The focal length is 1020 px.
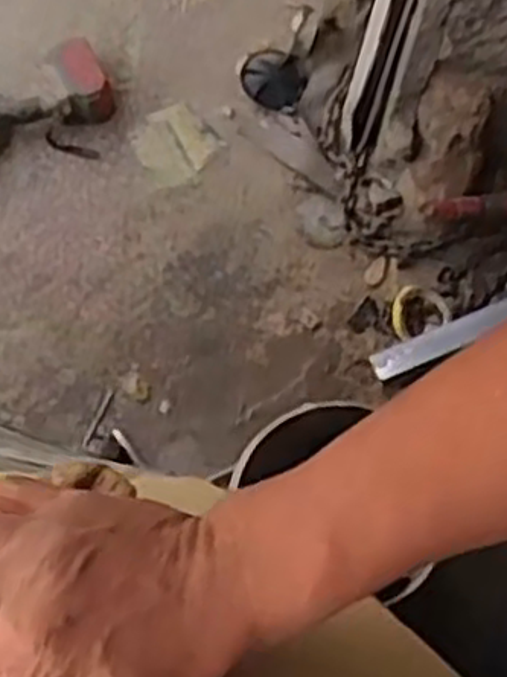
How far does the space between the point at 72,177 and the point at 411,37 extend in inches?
22.52

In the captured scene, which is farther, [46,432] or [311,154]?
[311,154]

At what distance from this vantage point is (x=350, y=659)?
0.504m

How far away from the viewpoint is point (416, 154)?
5.025 ft

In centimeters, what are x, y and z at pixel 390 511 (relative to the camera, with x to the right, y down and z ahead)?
(5.6, 7.0, 41.3)

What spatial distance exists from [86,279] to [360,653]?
1.137 metres

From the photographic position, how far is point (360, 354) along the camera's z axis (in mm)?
1530

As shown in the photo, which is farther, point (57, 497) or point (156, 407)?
point (156, 407)

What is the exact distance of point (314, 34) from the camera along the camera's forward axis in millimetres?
1655

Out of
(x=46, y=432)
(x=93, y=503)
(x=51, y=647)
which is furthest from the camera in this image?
(x=46, y=432)

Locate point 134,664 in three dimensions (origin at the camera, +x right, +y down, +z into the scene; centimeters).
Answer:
(-4.7, 12.9, 40.7)

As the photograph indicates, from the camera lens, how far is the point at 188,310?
155.0 cm

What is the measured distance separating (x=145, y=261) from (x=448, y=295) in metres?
0.467

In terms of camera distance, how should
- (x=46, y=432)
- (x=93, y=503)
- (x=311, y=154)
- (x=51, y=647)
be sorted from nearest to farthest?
(x=51, y=647), (x=93, y=503), (x=46, y=432), (x=311, y=154)

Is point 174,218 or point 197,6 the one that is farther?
point 197,6

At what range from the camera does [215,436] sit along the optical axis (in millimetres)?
1507

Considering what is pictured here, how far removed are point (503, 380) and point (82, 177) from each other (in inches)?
50.78

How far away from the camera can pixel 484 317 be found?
1.505 meters

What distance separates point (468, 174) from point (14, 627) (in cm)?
127.2

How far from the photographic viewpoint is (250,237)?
160.7 centimetres

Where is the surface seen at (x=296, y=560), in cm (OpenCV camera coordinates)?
(1.7, 9.0, 41.5)

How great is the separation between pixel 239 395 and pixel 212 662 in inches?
43.32

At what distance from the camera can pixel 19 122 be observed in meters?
1.627
